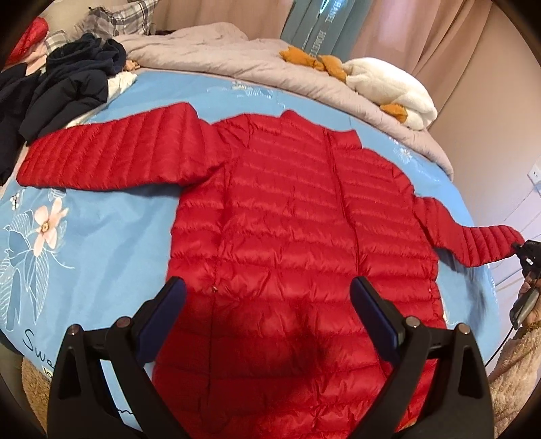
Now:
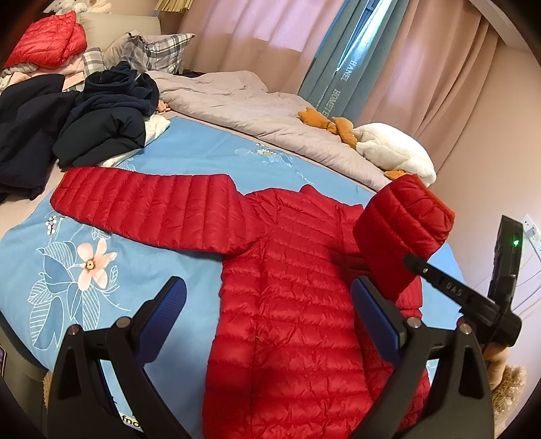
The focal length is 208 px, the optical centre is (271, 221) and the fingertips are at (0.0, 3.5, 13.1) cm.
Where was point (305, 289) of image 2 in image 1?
[284, 220]
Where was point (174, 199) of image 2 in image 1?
[126, 137]
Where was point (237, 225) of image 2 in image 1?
[193, 149]
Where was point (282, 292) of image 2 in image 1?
[251, 225]
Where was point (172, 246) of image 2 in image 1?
[120, 185]
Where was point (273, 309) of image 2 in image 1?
[237, 247]
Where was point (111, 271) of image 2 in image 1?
[60, 228]
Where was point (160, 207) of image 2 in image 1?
[112, 149]
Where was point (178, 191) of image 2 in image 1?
[131, 128]
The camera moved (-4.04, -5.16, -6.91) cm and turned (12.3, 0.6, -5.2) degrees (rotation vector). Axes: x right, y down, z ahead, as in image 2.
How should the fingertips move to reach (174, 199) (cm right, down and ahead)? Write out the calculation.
In image 1: (126, 137)
Lens distortion: too large to triangulate
Depth by eye: about 31.6 cm
Right of the camera: about -16.0 cm
Down from the camera: about -3.6 cm
Offset = (right, down, depth) - fingertips = (-16.0, -3.6, 31.6) - (0.0, 3.5, 13.1) = (-16.0, -7.1, 18.5) cm
Between the fingers? no
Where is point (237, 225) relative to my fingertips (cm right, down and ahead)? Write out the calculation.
In image 1: (193, 149)
Lens distortion: too large to triangulate
Depth by eye: about 31.6 cm
Right of the camera = (x - centre x) * depth / focal length = (237 - 271) * 31.6 / 208 = -5.2 cm
Down from the camera = (y - centre y) * depth / focal length = (225 - 221) * 31.6 / 208 = 0.6 cm
Offset = (right, down, depth) - fingertips = (-5.2, 0.6, 31.6) - (0.0, 3.5, 13.1) = (-5.2, -2.9, 18.5) cm
Between the fingers? no
